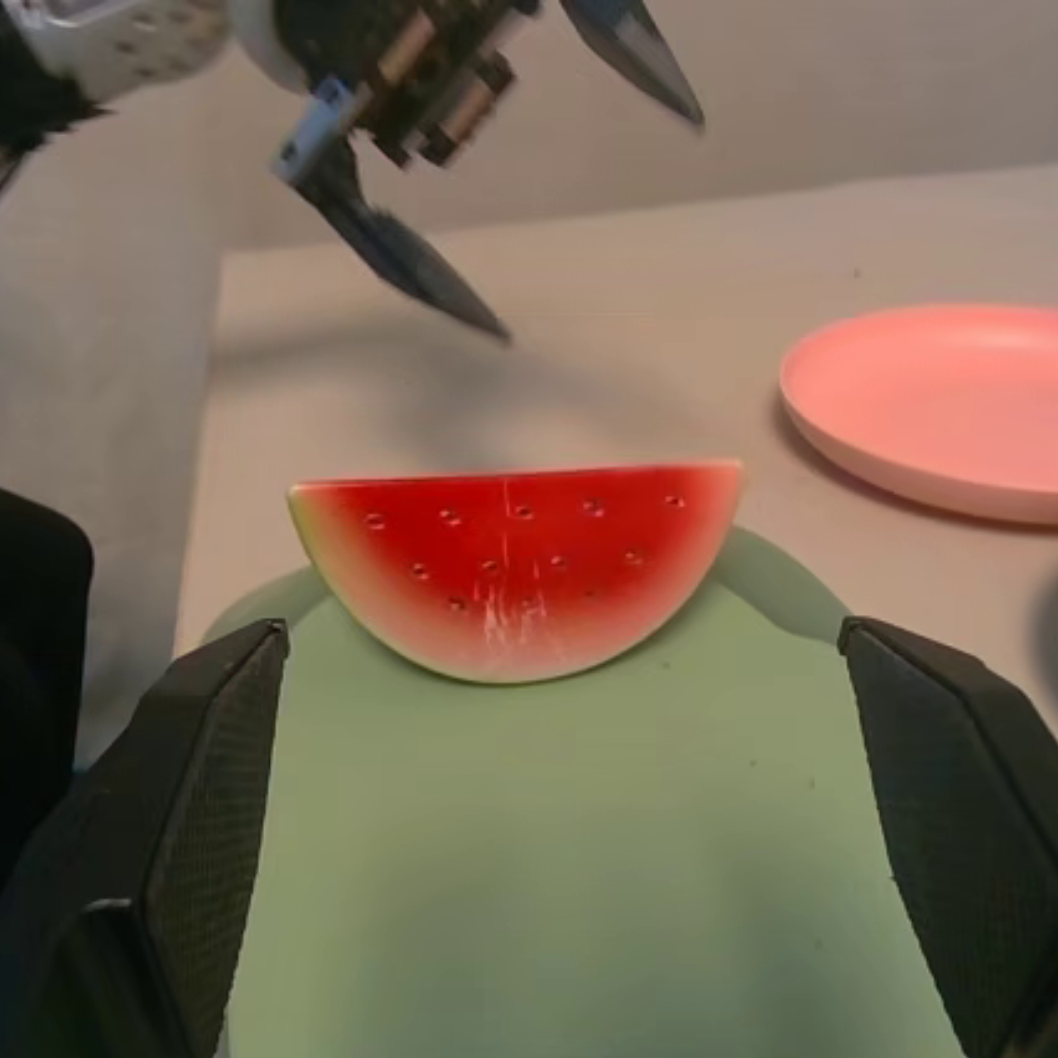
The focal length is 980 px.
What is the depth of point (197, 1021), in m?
0.090
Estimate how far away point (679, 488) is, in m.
0.299
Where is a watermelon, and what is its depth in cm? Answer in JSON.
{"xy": [520, 562], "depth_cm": 29.8}
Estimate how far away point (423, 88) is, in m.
0.302
